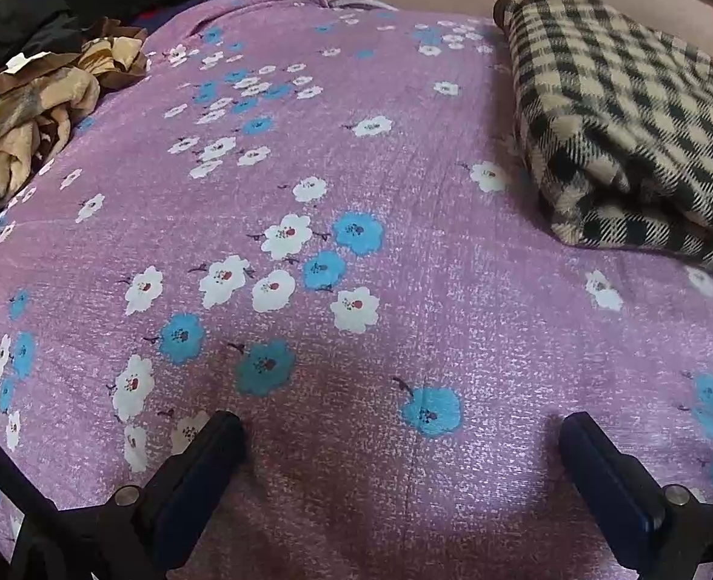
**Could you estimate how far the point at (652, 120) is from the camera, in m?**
about 0.147 m

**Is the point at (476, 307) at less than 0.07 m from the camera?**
no

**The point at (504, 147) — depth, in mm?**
about 202 mm

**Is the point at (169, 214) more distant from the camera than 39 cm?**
no

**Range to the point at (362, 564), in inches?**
about 3.4 in

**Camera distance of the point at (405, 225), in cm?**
about 16.6 cm

